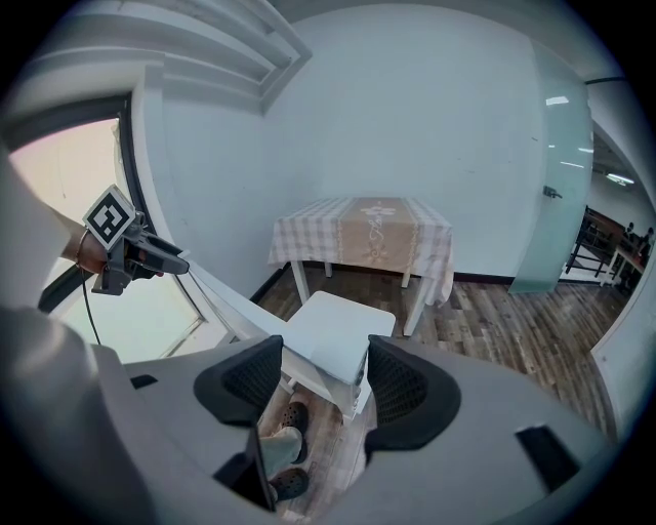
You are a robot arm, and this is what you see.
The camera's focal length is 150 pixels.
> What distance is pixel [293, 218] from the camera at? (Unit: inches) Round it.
about 28 inches
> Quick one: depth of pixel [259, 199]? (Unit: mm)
about 1184 millimetres
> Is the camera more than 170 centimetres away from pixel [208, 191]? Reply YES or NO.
NO
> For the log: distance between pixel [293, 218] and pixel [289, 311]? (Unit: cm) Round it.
about 77 centimetres
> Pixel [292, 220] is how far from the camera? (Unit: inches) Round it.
about 28 inches
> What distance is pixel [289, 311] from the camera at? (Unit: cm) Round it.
about 117 centimetres
